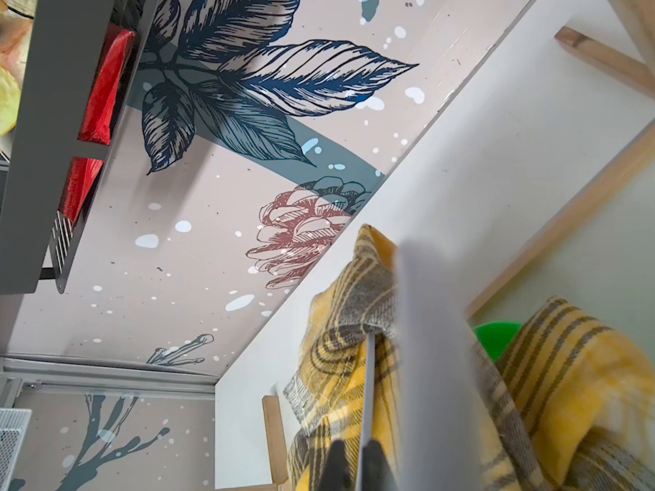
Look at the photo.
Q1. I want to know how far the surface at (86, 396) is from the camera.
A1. approx. 76.9 centimetres

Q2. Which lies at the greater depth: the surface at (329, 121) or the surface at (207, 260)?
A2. the surface at (207, 260)

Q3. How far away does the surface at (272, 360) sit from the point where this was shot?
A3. approx. 67.3 centimetres

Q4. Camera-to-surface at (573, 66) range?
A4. approx. 33.9 centimetres

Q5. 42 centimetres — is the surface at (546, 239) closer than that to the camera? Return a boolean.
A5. true

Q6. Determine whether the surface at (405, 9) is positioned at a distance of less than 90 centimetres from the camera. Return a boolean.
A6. true

